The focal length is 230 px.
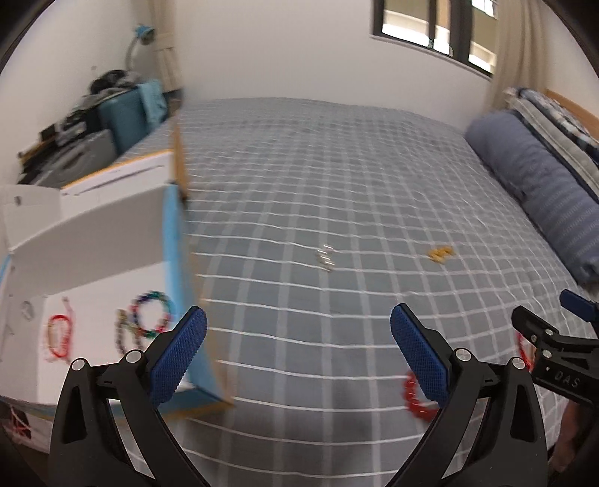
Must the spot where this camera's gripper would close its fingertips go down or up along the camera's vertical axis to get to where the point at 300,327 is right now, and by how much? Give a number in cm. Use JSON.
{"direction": "down", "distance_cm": 5.6}

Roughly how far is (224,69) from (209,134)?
48.3 cm

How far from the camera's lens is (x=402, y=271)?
308 millimetres

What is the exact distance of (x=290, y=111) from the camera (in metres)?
0.859

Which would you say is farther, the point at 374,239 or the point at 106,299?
the point at 374,239

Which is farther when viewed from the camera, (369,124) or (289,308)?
(369,124)

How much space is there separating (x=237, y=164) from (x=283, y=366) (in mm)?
501

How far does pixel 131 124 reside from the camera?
0.681m

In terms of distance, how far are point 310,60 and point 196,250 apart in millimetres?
1031

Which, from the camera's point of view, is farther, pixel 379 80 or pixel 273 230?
pixel 379 80

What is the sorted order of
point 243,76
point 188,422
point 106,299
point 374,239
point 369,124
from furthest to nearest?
point 243,76, point 369,124, point 374,239, point 106,299, point 188,422

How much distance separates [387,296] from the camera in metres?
0.277

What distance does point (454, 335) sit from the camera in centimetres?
23.0

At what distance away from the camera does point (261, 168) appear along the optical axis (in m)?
0.542

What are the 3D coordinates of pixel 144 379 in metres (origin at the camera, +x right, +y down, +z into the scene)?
(-0.052, 0.045, 0.055)

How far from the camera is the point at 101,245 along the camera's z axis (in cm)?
23.3

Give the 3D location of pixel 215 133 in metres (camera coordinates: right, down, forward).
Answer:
(-0.312, -0.425, 0.752)

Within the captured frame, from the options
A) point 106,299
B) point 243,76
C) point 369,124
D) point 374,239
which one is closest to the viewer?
point 106,299

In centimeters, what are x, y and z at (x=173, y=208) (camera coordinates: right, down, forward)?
(-12.6, -3.9, 20.7)

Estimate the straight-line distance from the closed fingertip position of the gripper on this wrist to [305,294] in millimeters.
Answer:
148

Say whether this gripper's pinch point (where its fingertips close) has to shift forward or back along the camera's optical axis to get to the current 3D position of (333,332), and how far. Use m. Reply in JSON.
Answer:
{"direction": "forward", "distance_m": 0.112}

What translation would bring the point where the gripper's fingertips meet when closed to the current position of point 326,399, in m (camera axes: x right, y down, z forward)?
(0.029, 0.118, 0.061)

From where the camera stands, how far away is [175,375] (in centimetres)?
7.0

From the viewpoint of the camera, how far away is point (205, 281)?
28.5cm

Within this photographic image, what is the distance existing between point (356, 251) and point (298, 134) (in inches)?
22.16

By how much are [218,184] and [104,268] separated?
30.2 centimetres

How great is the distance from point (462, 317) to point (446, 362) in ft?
0.862
